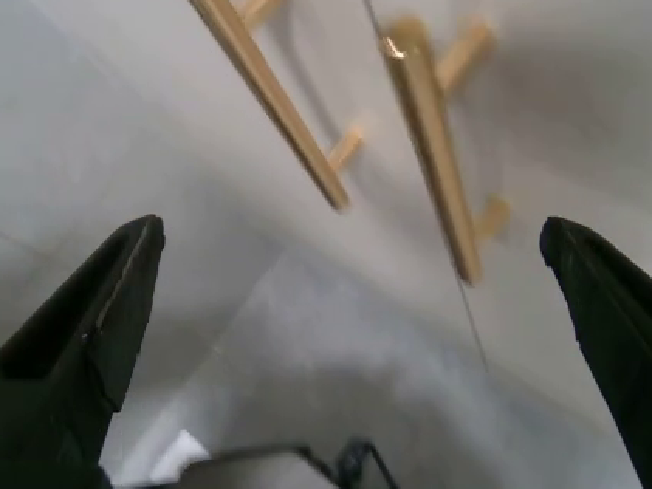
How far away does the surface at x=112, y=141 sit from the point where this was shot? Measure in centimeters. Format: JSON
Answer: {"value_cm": 59.9}
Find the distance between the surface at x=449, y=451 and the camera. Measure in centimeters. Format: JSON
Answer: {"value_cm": 69.3}
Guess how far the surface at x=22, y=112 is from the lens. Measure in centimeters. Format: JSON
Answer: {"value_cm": 51.8}
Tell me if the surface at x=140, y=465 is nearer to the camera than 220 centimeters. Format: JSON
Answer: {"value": true}
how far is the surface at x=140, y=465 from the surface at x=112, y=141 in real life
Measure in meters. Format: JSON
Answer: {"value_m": 0.619}
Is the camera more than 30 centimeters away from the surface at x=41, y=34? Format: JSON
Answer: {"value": true}
